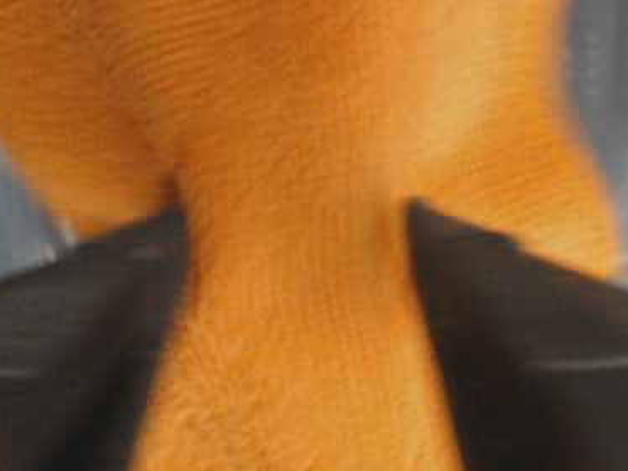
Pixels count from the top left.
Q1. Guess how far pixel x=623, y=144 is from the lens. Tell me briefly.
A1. I'd estimate 0.293 m.

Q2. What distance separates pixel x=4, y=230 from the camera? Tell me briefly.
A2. I'd say 0.287 m.

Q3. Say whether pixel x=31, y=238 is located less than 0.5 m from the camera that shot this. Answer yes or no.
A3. yes

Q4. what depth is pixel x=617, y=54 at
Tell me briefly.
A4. The depth is 0.286 m.

